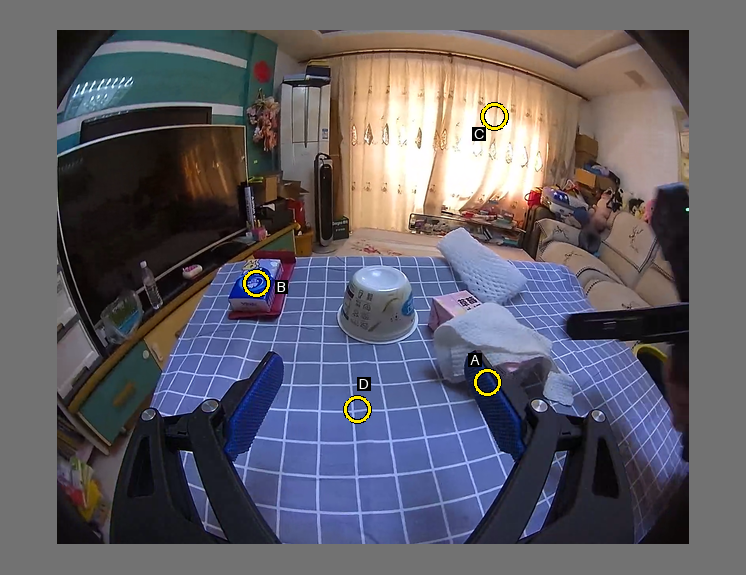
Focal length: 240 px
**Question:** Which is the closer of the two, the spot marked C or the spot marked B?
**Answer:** spot marked B

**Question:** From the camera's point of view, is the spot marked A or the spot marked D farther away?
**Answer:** spot marked D

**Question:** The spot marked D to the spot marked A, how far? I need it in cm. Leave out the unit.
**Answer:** 12

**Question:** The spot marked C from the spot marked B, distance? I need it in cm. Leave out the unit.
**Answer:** 290

